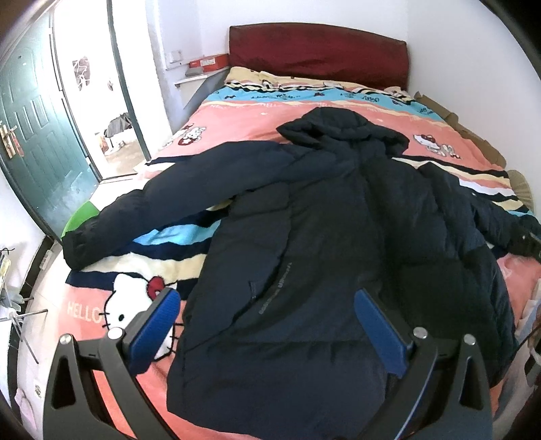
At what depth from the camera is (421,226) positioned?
0.248 meters

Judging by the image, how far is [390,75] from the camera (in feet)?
3.677

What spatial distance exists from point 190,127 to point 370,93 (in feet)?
3.777

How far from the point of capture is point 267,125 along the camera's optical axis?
68.5 centimetres

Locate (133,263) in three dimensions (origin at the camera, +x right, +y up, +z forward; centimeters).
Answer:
(-21.9, -6.0, 28.9)

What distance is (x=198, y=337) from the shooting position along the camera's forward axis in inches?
7.34

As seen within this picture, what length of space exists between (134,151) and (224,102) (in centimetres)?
153.8

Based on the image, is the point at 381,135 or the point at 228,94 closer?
the point at 381,135

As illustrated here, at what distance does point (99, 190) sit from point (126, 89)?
0.980 m

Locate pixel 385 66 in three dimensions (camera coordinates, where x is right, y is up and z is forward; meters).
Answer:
(0.944, 1.276, 1.075)

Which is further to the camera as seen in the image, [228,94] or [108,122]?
[108,122]

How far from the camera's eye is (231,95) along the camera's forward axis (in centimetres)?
103.6

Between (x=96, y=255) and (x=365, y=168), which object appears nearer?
(x=96, y=255)

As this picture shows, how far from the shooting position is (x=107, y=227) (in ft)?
0.961

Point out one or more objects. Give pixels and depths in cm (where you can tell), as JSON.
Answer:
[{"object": "dark navy padded hooded jacket", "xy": [325, 217], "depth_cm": 29.2}, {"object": "dark red headboard", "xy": [318, 51], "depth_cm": 110.0}, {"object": "hood", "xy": [342, 130], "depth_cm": 47.0}, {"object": "green door", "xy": [37, 135]}]

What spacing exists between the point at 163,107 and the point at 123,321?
124.0cm

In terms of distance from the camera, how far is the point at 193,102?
4.003 ft

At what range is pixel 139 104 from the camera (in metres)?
0.964
